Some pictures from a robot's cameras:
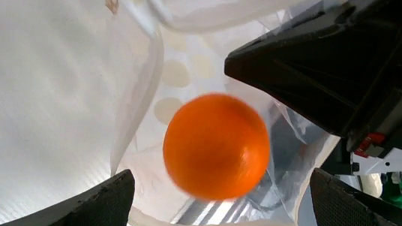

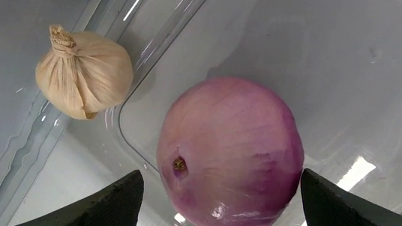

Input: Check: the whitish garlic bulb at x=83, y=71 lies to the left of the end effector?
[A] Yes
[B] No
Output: A
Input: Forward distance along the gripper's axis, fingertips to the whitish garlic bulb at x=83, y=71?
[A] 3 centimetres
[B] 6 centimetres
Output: A
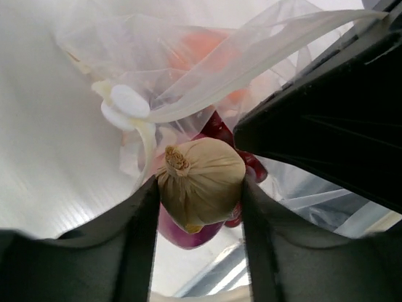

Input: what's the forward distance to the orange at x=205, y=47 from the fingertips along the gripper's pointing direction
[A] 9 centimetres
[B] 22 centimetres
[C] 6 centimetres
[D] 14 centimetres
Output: B
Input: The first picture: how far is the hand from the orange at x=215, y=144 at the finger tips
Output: 2 centimetres
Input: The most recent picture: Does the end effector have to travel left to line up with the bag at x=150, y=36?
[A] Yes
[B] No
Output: A
